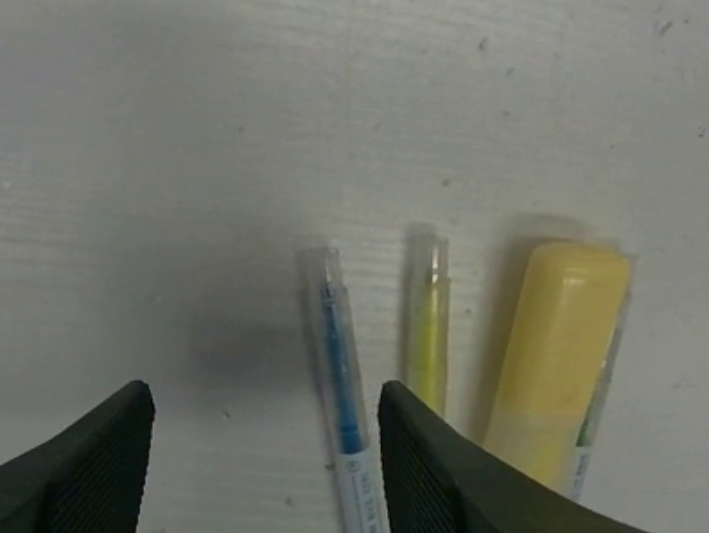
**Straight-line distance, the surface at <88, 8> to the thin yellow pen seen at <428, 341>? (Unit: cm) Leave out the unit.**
10.8

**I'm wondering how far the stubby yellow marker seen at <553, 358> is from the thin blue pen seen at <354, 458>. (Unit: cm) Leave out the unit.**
5.7

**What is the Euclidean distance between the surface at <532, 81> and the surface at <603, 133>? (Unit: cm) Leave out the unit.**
2.3

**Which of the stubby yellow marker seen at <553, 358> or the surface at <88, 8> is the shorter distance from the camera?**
surface at <88, 8>

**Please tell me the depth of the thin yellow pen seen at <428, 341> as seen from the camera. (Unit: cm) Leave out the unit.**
17.8

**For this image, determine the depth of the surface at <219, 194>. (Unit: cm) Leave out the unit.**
15.7

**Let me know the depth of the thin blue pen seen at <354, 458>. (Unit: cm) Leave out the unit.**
18.4

